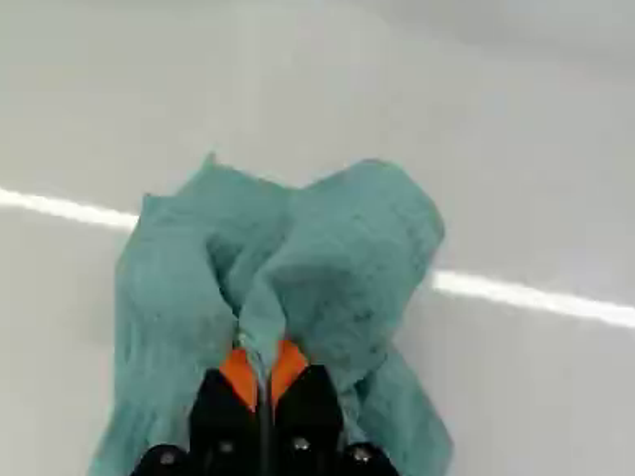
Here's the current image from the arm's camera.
- Determine whether point column 563, row 143 is positioned at a distance of less than 70 centimetres from the camera.
a) Yes
b) No
- a)
- Depth estimate for point column 390, row 49, please.
a) 23.1 centimetres
b) 46.1 centimetres
c) 65.0 centimetres
d) 32.6 centimetres
- d)
- Which is further into the scene, point column 455, row 188 or point column 225, row 380?
a) point column 455, row 188
b) point column 225, row 380
- a)
- how far away is point column 7, row 113 from the camera in this shot
a) 26.7 centimetres
b) 6.7 centimetres
c) 13.3 centimetres
- a)
- Distance from camera: which is greater, point column 66, row 197 or point column 308, row 0?
a) point column 66, row 197
b) point column 308, row 0
- b)
